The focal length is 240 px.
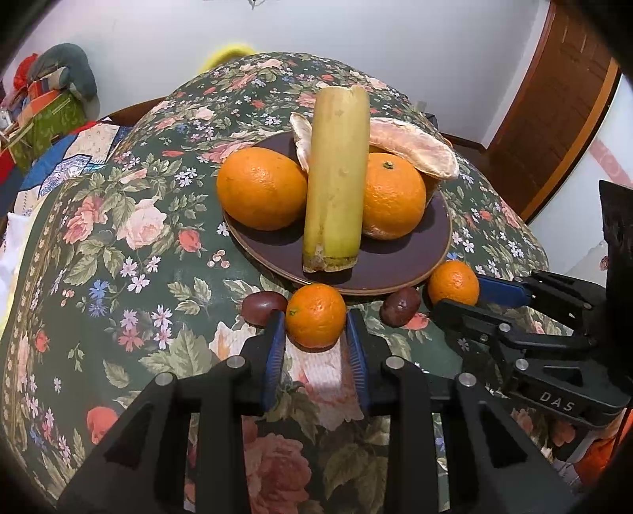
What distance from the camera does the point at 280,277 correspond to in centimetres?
15.5

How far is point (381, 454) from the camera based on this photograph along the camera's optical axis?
0.09 metres

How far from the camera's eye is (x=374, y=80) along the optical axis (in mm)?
481

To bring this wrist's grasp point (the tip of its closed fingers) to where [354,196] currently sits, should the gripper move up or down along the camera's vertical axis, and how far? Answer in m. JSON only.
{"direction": "up", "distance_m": 0.066}

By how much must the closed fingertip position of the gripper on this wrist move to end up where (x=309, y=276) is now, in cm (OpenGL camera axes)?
(-0.4, 2.2, -1.5)

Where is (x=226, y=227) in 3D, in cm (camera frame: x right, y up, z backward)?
(-6.5, 2.0, -16.7)

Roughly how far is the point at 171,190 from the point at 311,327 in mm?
166

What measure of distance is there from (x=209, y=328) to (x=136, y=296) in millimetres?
55

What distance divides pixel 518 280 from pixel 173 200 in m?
0.27

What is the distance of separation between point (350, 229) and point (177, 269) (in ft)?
0.37

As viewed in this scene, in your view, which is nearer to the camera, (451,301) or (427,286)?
(451,301)

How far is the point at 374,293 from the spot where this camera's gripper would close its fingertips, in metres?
0.04

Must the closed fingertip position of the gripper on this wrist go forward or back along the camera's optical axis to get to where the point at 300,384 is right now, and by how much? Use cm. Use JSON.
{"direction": "back", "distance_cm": 1.9}

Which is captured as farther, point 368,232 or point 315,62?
point 315,62

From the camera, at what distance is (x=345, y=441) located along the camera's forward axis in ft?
0.30

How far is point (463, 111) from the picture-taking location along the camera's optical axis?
1.47 meters

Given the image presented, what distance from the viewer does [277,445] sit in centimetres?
8.7

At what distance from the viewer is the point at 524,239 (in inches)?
10.08

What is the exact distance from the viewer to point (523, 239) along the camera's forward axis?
0.26 meters

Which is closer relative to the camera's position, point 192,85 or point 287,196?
point 287,196

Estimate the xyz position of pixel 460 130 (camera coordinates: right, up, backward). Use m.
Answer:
(1.254, 1.093, -1.658)

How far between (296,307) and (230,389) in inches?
2.25

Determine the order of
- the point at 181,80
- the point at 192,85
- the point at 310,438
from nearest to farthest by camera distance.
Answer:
the point at 310,438, the point at 192,85, the point at 181,80

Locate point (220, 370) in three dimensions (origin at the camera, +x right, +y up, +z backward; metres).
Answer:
(-0.033, -0.039, -0.072)

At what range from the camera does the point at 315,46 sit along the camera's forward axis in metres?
0.98

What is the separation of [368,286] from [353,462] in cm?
10.2

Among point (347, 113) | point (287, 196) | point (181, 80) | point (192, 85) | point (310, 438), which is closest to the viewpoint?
point (310, 438)
